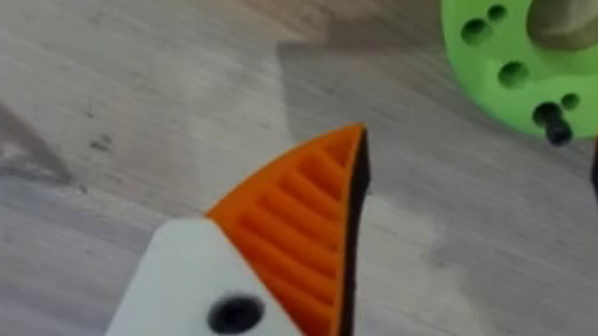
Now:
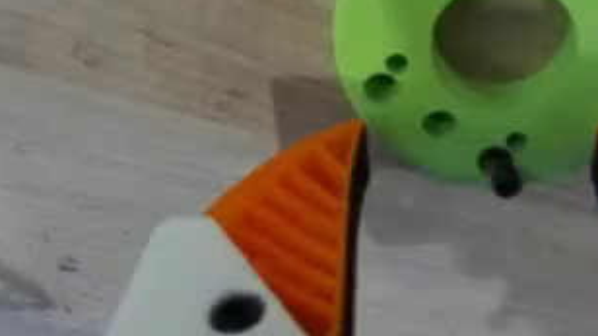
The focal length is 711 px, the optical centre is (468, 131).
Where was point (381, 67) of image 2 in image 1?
[483, 13]
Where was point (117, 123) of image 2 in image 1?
[204, 14]
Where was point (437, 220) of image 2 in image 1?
[466, 161]
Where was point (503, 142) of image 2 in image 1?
[559, 100]
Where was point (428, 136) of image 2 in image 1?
[499, 84]
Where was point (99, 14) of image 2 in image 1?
out of view
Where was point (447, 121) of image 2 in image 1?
[519, 73]
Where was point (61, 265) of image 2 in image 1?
[93, 142]
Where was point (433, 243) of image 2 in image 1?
[455, 181]
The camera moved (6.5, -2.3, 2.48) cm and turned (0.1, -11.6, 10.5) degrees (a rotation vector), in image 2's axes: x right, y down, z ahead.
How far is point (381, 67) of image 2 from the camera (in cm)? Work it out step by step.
Same point in image 1: (483, 13)
Lens distortion: small
With the camera's turn undone = (483, 13) rotated by (-0.1, 11.6, -10.5) degrees = (606, -2)
Shift in x = 606 - 381 = 225 px
Pixels from centre = 606 - 468 = 138 px
Depth = (focal length · move right - pixels from centre · move ahead) / shift = (711 · 6.5 - 138 · 2.48) / 225 = (4621.5 - 342.24) / 225 = 4279.26 / 225 = 19.0 cm
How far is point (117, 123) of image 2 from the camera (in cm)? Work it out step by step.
Same point in image 1: (204, 14)
Lens distortion: small
With the camera's turn undone = (204, 14) rotated by (-0.1, 11.6, -10.5) degrees = (342, 56)
Shift in x = 342 - 117 = 225 px
Pixels from centre = 342 - 468 = -126 px
Depth = (focal length · move right - pixels from centre · move ahead) / shift = (711 · 6.5 - (-126) · 2.48) / 225 = (4621.5 - (-312.48)) / 225 = 4933.98 / 225 = 21.9 cm
